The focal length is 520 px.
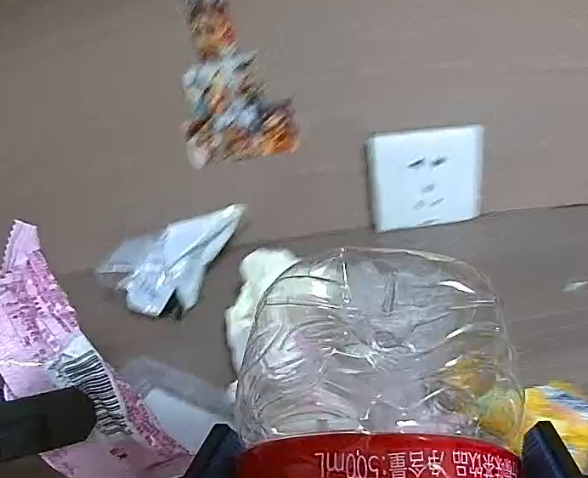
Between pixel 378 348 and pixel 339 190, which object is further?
pixel 339 190

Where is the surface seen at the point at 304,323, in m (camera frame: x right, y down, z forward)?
(0.002, 0.018, 0.112)

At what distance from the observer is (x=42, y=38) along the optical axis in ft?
1.148

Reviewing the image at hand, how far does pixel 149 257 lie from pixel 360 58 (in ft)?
0.692

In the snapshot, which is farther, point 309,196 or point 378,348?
point 309,196

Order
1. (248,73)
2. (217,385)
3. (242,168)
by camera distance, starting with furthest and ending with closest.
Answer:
(242,168) → (248,73) → (217,385)

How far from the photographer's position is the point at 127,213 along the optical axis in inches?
17.22

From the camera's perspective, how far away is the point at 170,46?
0.358 m

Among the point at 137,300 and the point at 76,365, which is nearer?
the point at 76,365

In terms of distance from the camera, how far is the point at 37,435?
140 mm

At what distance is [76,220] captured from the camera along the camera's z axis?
44.0cm

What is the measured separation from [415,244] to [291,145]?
0.126m

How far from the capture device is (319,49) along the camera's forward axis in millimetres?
359

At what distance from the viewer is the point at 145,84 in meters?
0.374

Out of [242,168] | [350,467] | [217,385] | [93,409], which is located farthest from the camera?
[242,168]

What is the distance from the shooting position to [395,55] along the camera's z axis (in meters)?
0.359

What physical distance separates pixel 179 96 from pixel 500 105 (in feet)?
0.802

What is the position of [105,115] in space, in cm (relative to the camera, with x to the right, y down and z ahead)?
(-15.0, -9.9, 38.7)

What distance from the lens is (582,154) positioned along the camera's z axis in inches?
15.50

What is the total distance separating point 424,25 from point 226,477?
334 millimetres

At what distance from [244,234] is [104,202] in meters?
0.126

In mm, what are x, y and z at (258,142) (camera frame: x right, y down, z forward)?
(-28, -75, 401)

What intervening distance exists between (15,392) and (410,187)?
33.0 centimetres
